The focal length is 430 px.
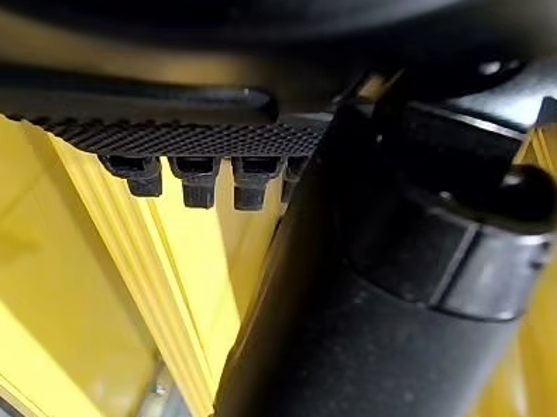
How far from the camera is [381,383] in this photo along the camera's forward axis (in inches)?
2.67

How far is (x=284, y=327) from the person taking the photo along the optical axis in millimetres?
72

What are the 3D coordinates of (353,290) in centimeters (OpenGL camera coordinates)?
(1.1, -1.2, -6.4)

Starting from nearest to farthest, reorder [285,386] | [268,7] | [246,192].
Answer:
[268,7], [285,386], [246,192]

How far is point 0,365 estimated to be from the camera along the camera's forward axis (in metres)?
0.614

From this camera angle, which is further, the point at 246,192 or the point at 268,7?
the point at 246,192

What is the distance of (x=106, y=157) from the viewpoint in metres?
0.111

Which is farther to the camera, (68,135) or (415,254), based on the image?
(68,135)

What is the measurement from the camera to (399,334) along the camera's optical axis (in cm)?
6.4

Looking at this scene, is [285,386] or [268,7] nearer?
[268,7]

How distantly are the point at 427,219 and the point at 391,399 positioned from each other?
0.031 m

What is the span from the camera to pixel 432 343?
6.4 cm

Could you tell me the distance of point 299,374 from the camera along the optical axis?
0.232 feet

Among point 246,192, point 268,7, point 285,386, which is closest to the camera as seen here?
point 268,7

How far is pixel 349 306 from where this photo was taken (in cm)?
6.5

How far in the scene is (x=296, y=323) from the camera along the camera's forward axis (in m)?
0.070

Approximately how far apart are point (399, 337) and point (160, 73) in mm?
51

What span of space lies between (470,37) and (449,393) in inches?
2.01

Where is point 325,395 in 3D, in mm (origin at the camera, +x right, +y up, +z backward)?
(8, -31, -71)

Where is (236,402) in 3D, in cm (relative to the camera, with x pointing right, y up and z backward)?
(-0.8, -3.8, -8.2)

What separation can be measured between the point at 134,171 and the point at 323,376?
0.269ft

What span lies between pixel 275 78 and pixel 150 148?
0.046 m
